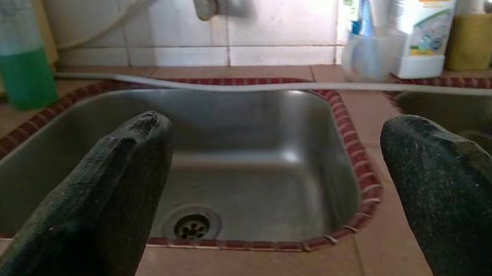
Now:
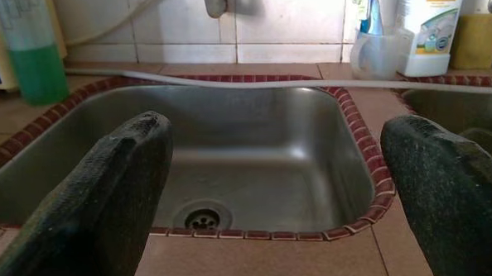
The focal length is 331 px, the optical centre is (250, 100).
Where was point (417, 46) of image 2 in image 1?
[411, 47]
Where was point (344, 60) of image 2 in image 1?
[337, 62]
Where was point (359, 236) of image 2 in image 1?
[339, 247]
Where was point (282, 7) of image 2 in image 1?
[273, 8]
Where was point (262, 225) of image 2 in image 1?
[252, 230]
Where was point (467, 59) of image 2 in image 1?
[462, 60]
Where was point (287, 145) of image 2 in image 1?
[280, 149]
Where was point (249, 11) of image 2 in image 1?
[241, 14]
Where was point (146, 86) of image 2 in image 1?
[137, 89]
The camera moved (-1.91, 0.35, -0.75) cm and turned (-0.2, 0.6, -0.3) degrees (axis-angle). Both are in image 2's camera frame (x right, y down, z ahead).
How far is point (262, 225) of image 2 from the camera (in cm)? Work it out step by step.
Match in image 1: (252, 230)
Lens distortion: small
Without the rotation = (252, 230) rotated by (0.2, -0.6, 0.3) degrees = (248, 229)
Parallax in x = 248 - 262 = -14 px
Pixels from centre = 248 - 250 = -2 px
Depth = (focal length · move right - pixels from centre · move ahead) / parallax = (331 · (-1.91) - (-2) · (-0.75)) / (-14) = (-632.21 - 1.5) / (-14) = -633.71 / (-14) = 45.3 cm
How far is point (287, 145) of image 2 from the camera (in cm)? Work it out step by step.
Match in image 1: (280, 149)
Lens distortion: small
Without the rotation = (280, 149) rotated by (0.2, -0.6, 0.3) degrees = (276, 148)
Parallax in x = 276 - 287 = -11 px
Pixels from centre = 276 - 250 = 26 px
Depth = (focal length · move right - pixels from centre · move ahead) / parallax = (331 · (-1.91) - 26 · (-0.75)) / (-11) = (-632.21 - (-19.5)) / (-11) = -612.71 / (-11) = 55.7 cm
